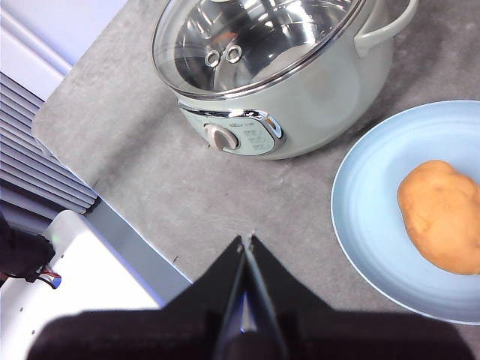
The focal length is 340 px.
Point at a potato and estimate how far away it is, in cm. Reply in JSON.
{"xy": [442, 214], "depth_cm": 25.6}
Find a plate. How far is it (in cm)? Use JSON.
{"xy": [367, 217], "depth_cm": 33.0}
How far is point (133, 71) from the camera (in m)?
0.64
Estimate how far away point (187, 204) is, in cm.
44.3
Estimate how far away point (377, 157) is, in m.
0.35
